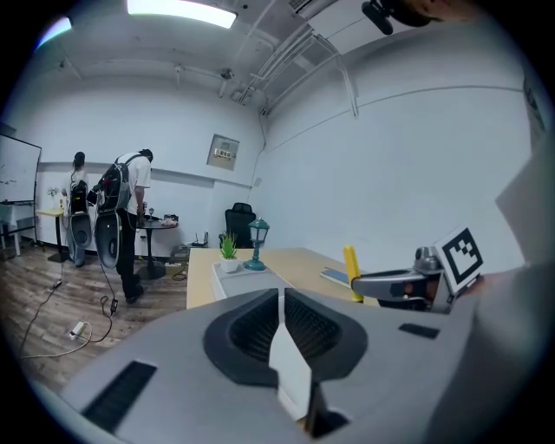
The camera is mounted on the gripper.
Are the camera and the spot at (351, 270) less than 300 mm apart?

yes

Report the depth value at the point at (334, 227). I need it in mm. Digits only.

1085

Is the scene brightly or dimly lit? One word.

Brightly

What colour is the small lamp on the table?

The small lamp is teal green.

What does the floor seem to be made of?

Wood or wood-look planks

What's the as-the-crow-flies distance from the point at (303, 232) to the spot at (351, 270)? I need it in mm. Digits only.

1198

